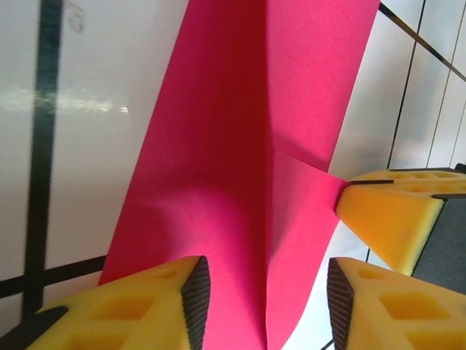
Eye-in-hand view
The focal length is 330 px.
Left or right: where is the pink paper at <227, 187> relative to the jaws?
left

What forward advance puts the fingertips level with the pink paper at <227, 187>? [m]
0.023 m

